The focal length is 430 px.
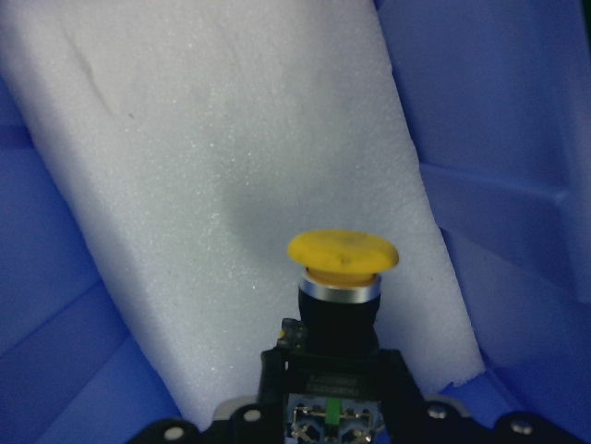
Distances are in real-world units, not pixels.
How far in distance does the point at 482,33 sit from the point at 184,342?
0.623ft

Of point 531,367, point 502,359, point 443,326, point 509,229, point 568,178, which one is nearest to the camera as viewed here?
point 568,178

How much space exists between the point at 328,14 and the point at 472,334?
0.573ft

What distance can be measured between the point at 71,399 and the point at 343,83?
0.18 meters

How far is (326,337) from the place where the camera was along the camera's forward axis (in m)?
0.15

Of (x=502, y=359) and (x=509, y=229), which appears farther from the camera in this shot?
(x=502, y=359)

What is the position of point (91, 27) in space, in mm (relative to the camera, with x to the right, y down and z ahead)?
(-95, -90, 196)

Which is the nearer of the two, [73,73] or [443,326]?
[73,73]

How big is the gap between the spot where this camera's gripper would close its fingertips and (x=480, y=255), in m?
0.08

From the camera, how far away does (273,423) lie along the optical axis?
0.11 meters

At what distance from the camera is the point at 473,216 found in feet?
0.54

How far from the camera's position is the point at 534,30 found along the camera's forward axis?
0.310ft

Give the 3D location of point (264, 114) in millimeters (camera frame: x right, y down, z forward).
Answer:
(-16, -52, 203)

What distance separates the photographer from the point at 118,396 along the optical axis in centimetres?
20.0

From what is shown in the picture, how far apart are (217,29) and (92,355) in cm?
15.8

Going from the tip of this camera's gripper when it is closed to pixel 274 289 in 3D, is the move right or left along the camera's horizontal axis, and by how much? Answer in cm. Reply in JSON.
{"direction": "left", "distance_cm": 2.4}

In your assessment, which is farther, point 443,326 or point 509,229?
point 443,326

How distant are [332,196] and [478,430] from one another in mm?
123

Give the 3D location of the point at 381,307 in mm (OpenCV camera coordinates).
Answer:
(43, 43, 220)

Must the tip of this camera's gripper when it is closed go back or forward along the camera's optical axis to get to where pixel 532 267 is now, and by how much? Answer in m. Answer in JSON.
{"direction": "back", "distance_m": 0.031}

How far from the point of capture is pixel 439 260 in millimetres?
217

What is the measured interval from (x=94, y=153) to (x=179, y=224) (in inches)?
2.06

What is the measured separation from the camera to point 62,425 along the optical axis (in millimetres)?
162

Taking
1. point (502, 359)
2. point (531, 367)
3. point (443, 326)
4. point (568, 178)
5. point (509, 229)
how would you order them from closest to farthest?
point (568, 178) → point (509, 229) → point (531, 367) → point (502, 359) → point (443, 326)

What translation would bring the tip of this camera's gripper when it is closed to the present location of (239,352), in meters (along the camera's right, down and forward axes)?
(-0.043, 0.010, 0.063)

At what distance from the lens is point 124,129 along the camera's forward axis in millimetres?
204

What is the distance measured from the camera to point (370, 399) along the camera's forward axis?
0.464 ft
